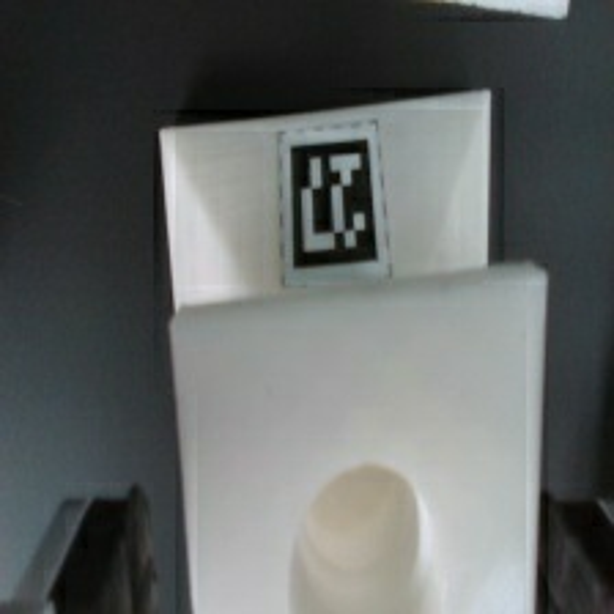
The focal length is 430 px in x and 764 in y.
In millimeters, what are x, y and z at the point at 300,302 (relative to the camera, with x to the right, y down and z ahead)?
(-2, 0, 69)

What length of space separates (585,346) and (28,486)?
0.18 meters

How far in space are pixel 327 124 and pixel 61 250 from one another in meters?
0.08

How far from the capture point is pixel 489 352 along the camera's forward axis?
69mm

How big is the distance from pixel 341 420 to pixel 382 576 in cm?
3.0

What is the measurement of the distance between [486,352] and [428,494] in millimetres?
16

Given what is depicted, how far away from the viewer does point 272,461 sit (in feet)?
0.23

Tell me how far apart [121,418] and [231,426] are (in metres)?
0.08

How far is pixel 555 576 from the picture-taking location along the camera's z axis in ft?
0.24

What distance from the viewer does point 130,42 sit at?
0.12m

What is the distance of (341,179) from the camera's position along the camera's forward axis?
11.4 centimetres

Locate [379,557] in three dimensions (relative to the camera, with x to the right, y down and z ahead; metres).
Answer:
(0.014, 0.030, 0.091)

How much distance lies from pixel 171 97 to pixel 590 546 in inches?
4.47

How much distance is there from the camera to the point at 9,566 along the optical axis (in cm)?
13.9

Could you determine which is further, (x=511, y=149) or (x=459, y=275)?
(x=511, y=149)

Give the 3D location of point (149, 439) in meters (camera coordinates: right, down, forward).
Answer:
(-0.050, 0.024, 0.135)

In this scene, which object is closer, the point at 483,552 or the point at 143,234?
the point at 483,552

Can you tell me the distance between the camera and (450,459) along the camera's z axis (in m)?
0.07

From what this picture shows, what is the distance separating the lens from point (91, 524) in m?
0.07

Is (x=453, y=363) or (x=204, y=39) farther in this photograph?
(x=204, y=39)

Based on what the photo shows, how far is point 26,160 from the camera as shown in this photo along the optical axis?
12.3cm
